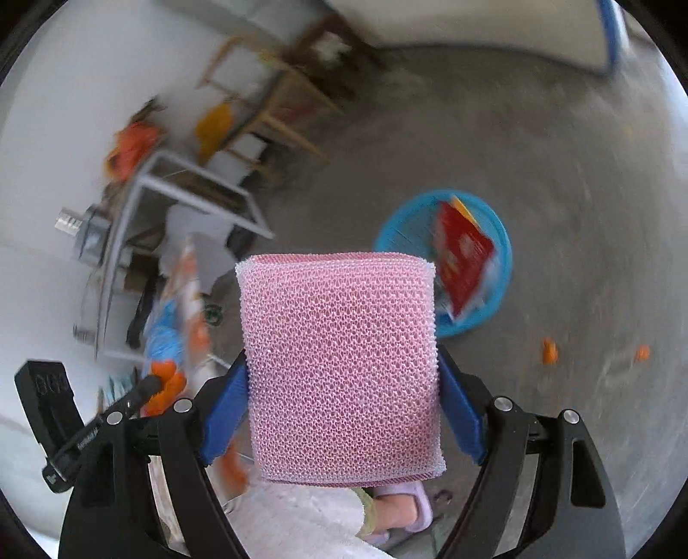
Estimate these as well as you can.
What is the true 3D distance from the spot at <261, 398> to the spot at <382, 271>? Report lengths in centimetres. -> 6.9 cm
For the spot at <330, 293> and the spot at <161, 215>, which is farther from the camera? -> the spot at <161, 215>
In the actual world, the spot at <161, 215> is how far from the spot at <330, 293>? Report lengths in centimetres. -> 237.2 cm
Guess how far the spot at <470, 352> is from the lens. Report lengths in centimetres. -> 51.8 cm
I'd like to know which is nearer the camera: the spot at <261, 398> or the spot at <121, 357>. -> the spot at <261, 398>
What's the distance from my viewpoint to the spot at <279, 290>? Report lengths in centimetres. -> 10.2 cm
